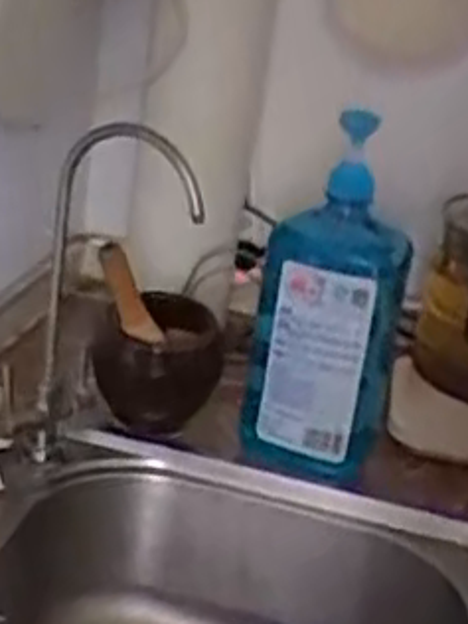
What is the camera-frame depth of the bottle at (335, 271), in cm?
91.7
